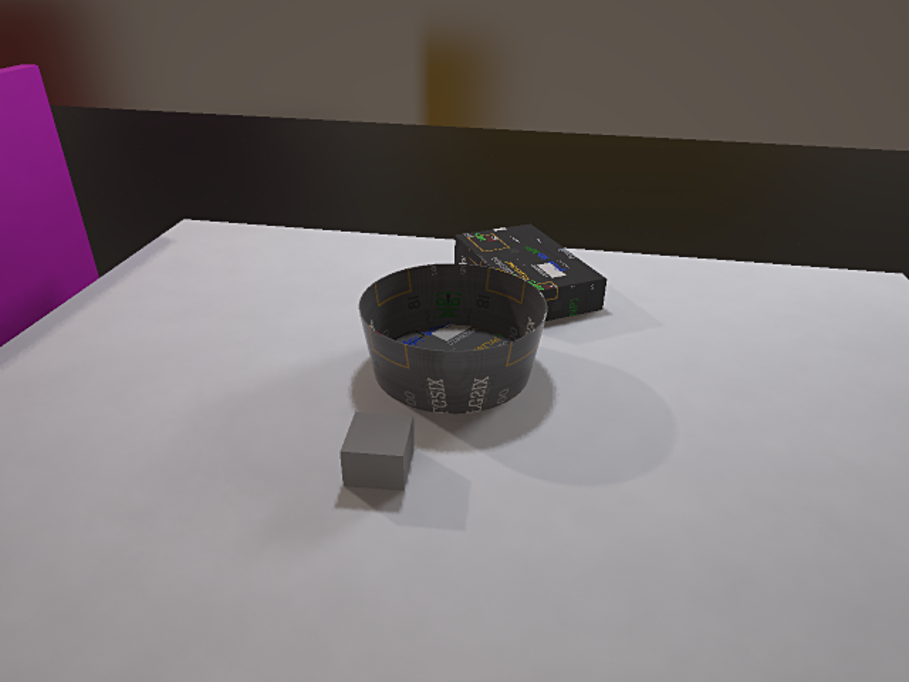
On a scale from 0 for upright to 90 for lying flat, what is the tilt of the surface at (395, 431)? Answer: 90°
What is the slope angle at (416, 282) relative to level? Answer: 82°
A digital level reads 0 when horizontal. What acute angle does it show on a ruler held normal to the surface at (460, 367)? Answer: 8°
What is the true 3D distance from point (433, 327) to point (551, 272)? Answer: 0.128 meters
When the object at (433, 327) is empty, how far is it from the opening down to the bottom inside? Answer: 0.057 meters
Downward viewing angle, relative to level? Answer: 31°
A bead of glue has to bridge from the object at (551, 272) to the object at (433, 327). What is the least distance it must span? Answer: 0.020 meters
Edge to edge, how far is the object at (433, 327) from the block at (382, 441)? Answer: 0.039 meters
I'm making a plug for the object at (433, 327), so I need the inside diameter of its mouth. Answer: 0.145 meters
